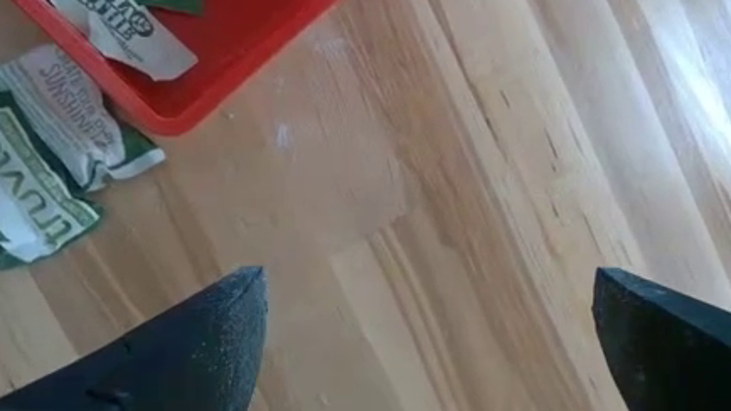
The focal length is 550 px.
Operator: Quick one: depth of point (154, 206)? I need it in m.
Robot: 0.19 m
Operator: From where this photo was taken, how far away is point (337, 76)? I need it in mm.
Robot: 213 mm
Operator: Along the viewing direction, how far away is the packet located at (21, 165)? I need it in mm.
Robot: 173 mm
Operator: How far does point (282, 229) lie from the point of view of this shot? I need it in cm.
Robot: 20 cm
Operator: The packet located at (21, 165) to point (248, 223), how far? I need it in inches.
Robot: 3 in
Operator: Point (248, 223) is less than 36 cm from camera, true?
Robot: Yes
